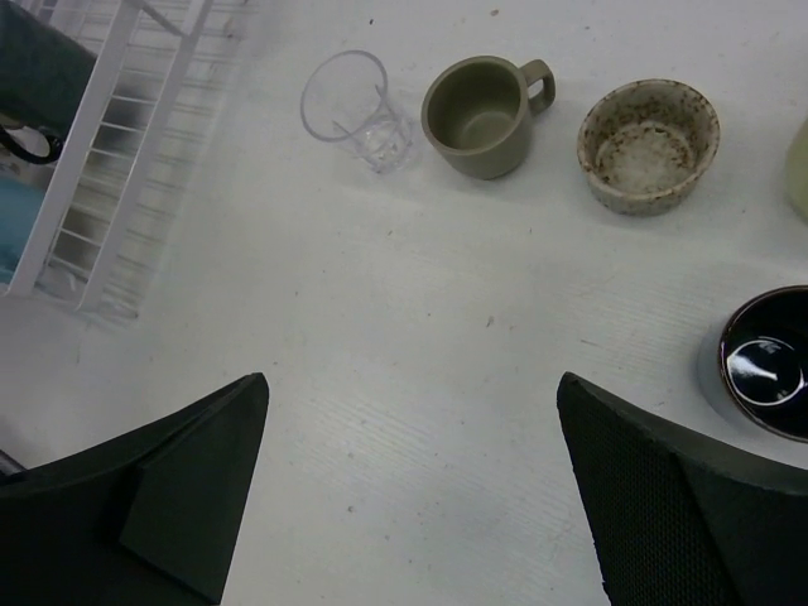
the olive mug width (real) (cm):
6.5
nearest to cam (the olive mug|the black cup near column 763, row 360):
black cup
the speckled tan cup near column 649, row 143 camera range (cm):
30.0
